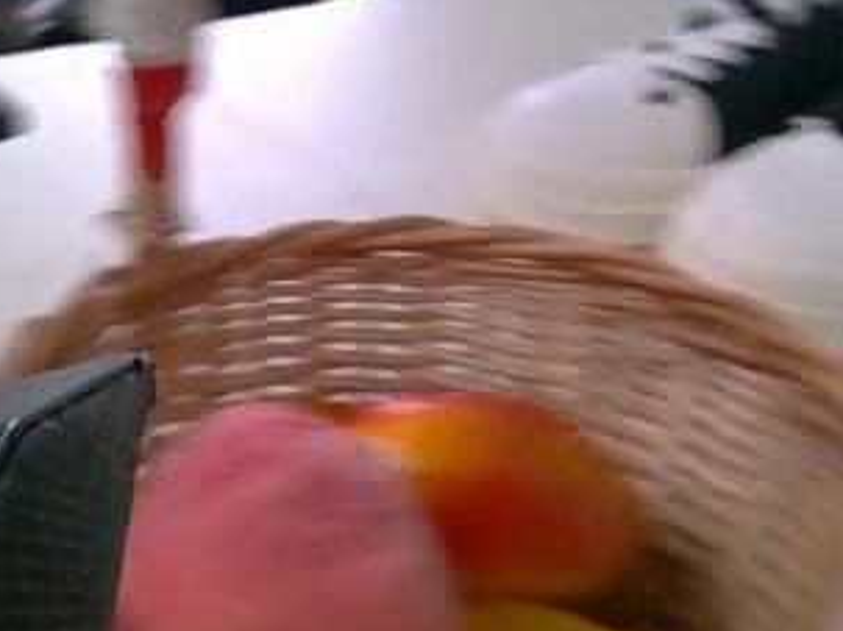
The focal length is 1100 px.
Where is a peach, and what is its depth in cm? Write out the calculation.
Pixel: (530, 501)
Endpoints: (452, 395), (586, 593)
Size in pixels = √((586 − 452)² + (593 − 395)²) = 239 px
Physical size ≈ 5.3 cm
Distance from the camera = focal length × physical size / size in pixels = 1100 × 5.3 / 239 = 24.4 cm
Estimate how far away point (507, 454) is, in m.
0.228
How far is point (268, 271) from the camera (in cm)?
27.1
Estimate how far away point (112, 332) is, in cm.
24.5
